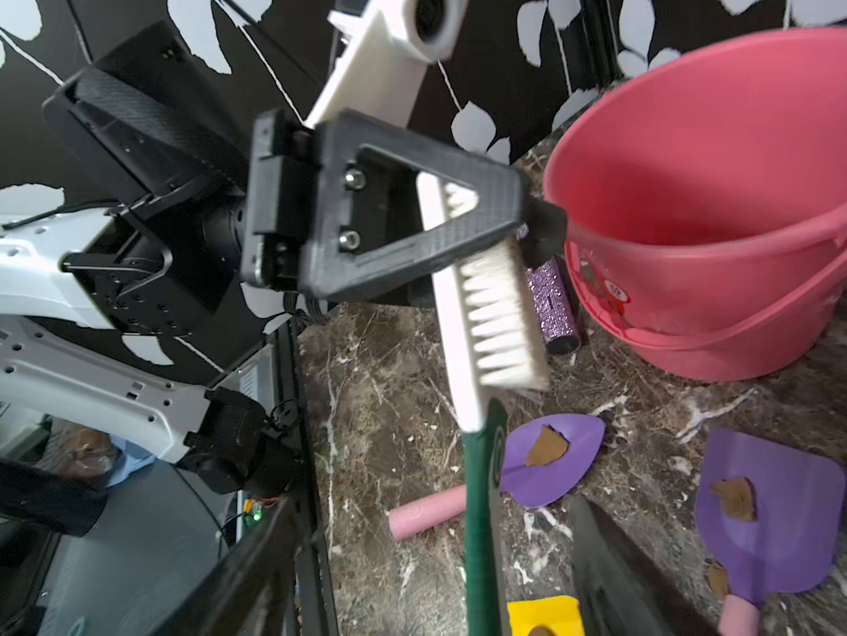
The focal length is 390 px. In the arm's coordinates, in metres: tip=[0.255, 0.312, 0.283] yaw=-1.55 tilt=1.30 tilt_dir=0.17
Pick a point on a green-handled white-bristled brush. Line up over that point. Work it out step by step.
Green-handled white-bristled brush: pixel (491, 336)
Where the gripper would land: (460, 542)
Offset right in the image ≈ 0.020 m
Offset up in the image ≈ 0.052 m
Image right, in the arm's axes = (cos(yaw), sin(yaw)) = (cos(-1.55), sin(-1.55)) = (0.021, -1.000)
Image up, in the arm's axes = (-sin(yaw), cos(yaw)) = (1.000, 0.021)
Move = offset right × image right + offset up × image up = 0.020 × (0.021, -1.000) + 0.052 × (1.000, 0.021) = (0.052, -0.019) m
New position = tip + move = (0.255, 0.312) + (0.052, -0.019) = (0.307, 0.293) m
Distance to move = √(0.052² + (-0.019)²) = 0.055 m
Lined up before the move (within 0.02 m)? 0.055 ≥ 0.02, so no
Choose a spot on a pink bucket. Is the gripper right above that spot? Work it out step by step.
Pink bucket: pixel (729, 178)
Where the gripper would land: (460, 542)
Offset right in the image ≈ 0.201 m
Offset up in the image ≈ 0.282 m
Image right, in the arm's axes = (cos(yaw), sin(yaw)) = (cos(-1.55), sin(-1.55)) = (0.021, -1.000)
Image up, in the arm's axes = (-sin(yaw), cos(yaw)) = (1.000, 0.021)
Move = offset right × image right + offset up × image up = 0.201 × (0.021, -1.000) + 0.282 × (1.000, 0.021) = (0.286, -0.195) m
New position = tip + move = (0.255, 0.312) + (0.286, -0.195) = (0.541, 0.117) m
Distance to move = √(0.286² + (-0.195)²) = 0.346 m
Lined up (within 0.02 m)? 0.346 ≥ 0.02, so no
